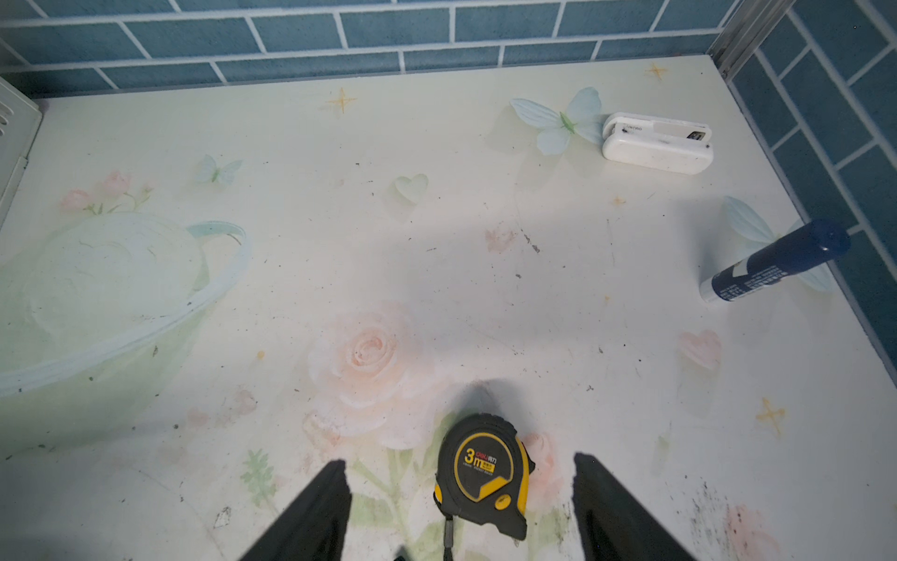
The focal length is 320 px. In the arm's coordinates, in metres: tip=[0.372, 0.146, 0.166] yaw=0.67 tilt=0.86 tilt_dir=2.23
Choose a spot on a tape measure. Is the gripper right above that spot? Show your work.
Tape measure: pixel (484, 466)
Spot straight below the gripper: (453, 450)
Gap right in the picture ≈ 0.020 m
Gap up in the picture ≈ -0.008 m
Picture right, in the arm's axes = (cos(yaw), sin(yaw)) = (cos(0.67), sin(0.67)) = (0.784, 0.621)
Picture up, in the arm's axes = (-sin(yaw), cos(yaw)) = (-0.621, 0.784)
Move = gap right × picture right + gap up × picture up = 0.020 × (0.784, 0.621) + (-0.008) × (-0.621, 0.784) = (0.021, 0.006) m
Target = tip + move = (0.372, 0.146) + (0.021, 0.006) = (0.393, 0.152) m
Length of the move = √(0.021² + 0.006²) = 0.022 m
Lined up (within 0.02 m)? 0.022 ≥ 0.02, so no
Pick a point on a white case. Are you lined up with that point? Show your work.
White case: pixel (658, 143)
Spot straight below the gripper: (453, 450)
Gap right in the picture ≈ 0.205 m
Gap up in the picture ≈ 0.261 m
Picture right, in the arm's axes = (cos(yaw), sin(yaw)) = (cos(0.67), sin(0.67)) = (0.784, 0.621)
Picture up, in the arm's axes = (-sin(yaw), cos(yaw)) = (-0.621, 0.784)
Move = gap right × picture right + gap up × picture up = 0.205 × (0.784, 0.621) + 0.261 × (-0.621, 0.784) = (-0.001, 0.332) m
Target = tip + move = (0.372, 0.146) + (-0.001, 0.332) = (0.371, 0.478) m
Length of the move = √((-0.001)² + 0.332²) = 0.332 m
Lined up (within 0.02 m)? 0.332 ≥ 0.02, so no
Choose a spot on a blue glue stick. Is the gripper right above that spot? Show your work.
Blue glue stick: pixel (817, 242)
Spot straight below the gripper: (453, 450)
Gap right in the picture ≈ 0.237 m
Gap up in the picture ≈ 0.119 m
Picture right, in the arm's axes = (cos(yaw), sin(yaw)) = (cos(0.67), sin(0.67)) = (0.784, 0.621)
Picture up, in the arm's axes = (-sin(yaw), cos(yaw)) = (-0.621, 0.784)
Move = gap right × picture right + gap up × picture up = 0.237 × (0.784, 0.621) + 0.119 × (-0.621, 0.784) = (0.112, 0.240) m
Target = tip + move = (0.372, 0.146) + (0.112, 0.240) = (0.484, 0.386) m
Length of the move = √(0.112² + 0.240²) = 0.265 m
Lined up (within 0.02 m)? 0.265 ≥ 0.02, so no
